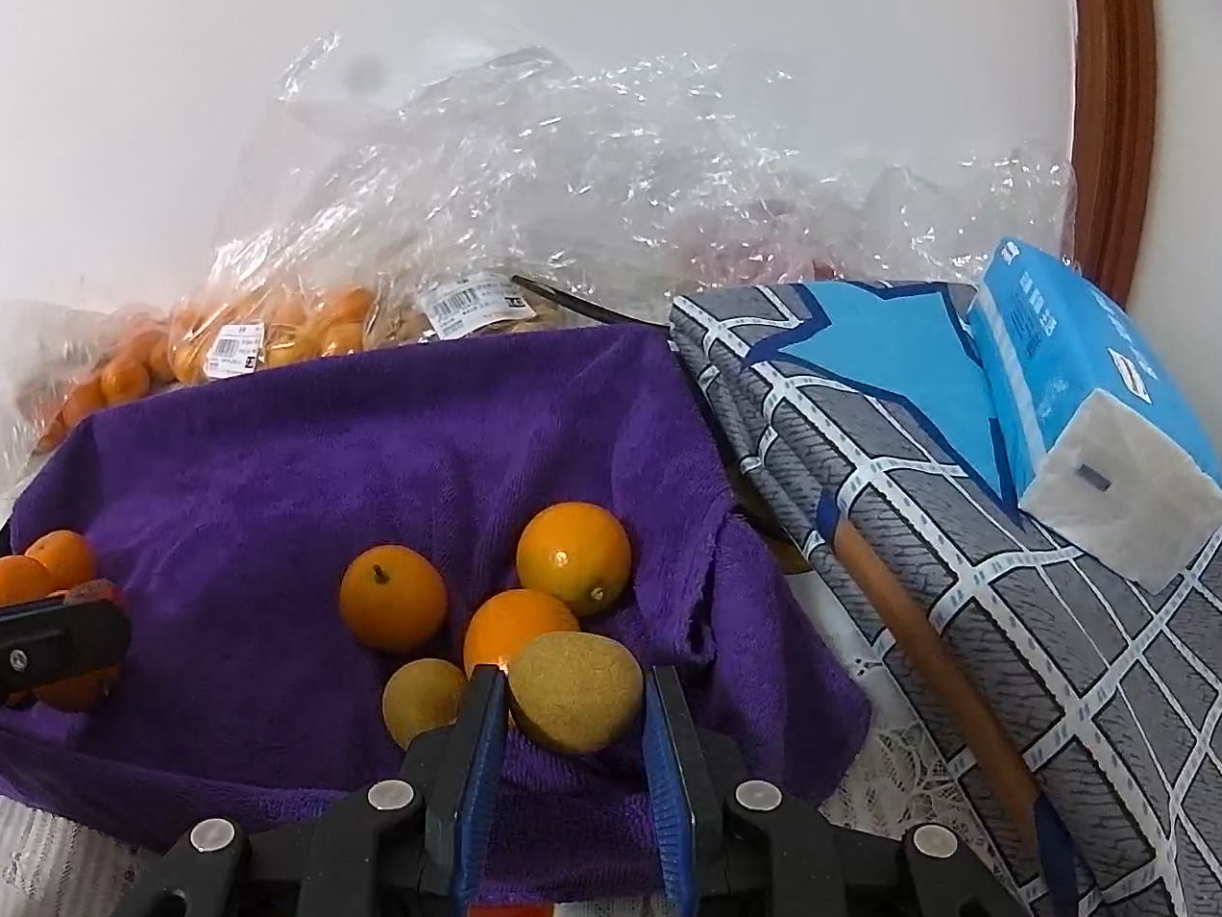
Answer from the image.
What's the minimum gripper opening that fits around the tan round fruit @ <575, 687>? Around 0.026 meters
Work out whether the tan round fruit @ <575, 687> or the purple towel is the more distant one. The purple towel
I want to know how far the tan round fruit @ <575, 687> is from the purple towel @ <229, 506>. Around 0.203 meters
